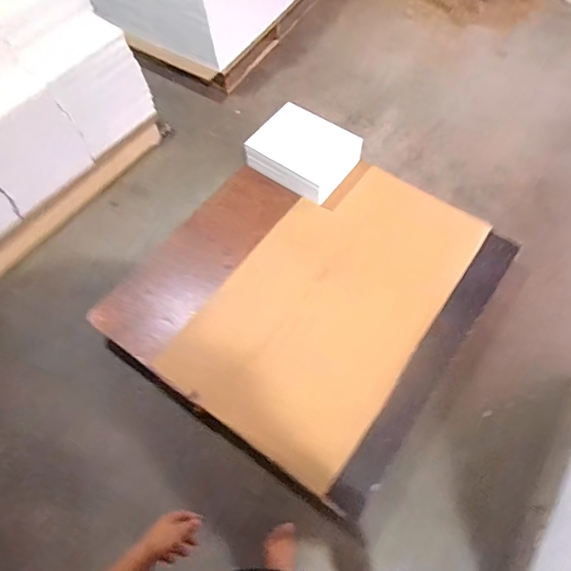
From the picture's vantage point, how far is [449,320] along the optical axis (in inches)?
57.81

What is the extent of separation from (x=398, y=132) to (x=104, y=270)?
151.3 centimetres

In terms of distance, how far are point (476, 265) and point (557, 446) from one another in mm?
668

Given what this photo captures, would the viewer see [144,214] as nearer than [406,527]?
No

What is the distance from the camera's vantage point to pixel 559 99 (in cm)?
196.6

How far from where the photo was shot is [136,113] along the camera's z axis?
1.884 m

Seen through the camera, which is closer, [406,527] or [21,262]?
[406,527]

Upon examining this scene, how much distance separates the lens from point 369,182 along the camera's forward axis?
1.769 meters

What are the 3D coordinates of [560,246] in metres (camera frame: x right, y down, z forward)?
(1.177, -0.163, 1.777)

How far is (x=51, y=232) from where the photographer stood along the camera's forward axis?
74.10 inches

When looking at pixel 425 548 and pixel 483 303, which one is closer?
pixel 425 548

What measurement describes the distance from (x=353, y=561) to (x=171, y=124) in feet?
6.147

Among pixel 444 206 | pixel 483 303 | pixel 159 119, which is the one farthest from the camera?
pixel 159 119

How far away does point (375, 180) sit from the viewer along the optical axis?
69.51 inches

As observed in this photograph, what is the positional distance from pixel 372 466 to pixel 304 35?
2059 mm

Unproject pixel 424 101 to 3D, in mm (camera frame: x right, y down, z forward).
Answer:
(644, -844, 1998)

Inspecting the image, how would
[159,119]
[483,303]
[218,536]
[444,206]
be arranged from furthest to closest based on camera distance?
1. [159,119]
2. [444,206]
3. [483,303]
4. [218,536]

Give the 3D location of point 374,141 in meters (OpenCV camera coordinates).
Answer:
(0.404, -0.642, 1.953)

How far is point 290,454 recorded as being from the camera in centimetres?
137.1

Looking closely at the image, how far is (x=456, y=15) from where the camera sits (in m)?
2.319

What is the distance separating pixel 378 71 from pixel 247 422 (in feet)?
5.780

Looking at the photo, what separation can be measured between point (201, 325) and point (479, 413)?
1026 millimetres

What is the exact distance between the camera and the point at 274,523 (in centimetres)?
129.2
